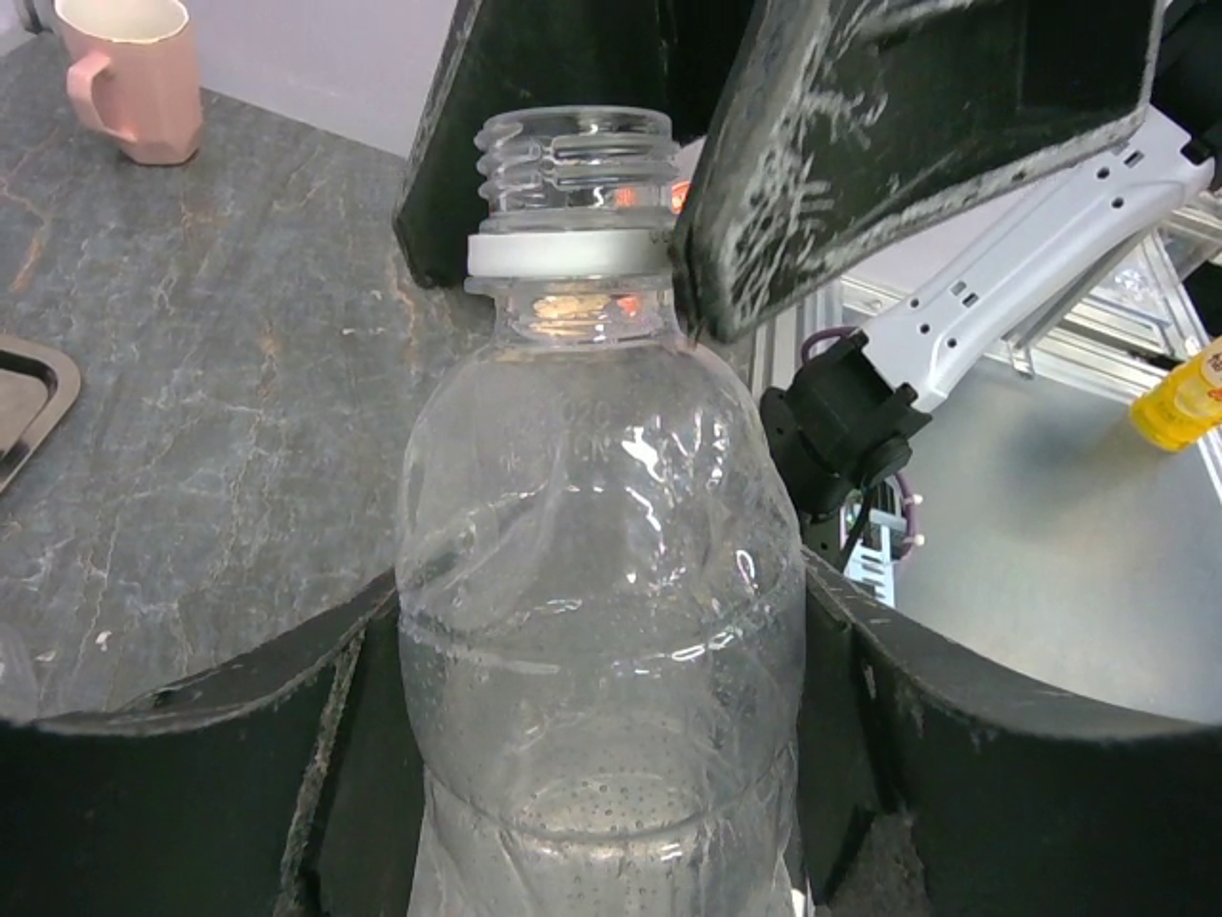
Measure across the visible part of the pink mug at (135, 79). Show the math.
Actual span: about 9.3 cm
Endpoints: (68, 87), (197, 73)
Span in pixels = sqrt((197 - 68)^2 + (87 - 73)^2) = 130 px
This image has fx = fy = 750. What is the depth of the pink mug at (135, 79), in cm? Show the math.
Distance = focal length * actual span / span in pixels = 750 * 9.3 / 130 = 53.7 cm
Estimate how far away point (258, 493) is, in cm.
47.6
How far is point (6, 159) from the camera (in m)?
0.576
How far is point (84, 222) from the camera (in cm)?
56.2
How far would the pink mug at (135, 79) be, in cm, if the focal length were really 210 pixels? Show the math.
Distance = focal length * actual span / span in pixels = 210 * 9.3 / 130 = 15.0 cm
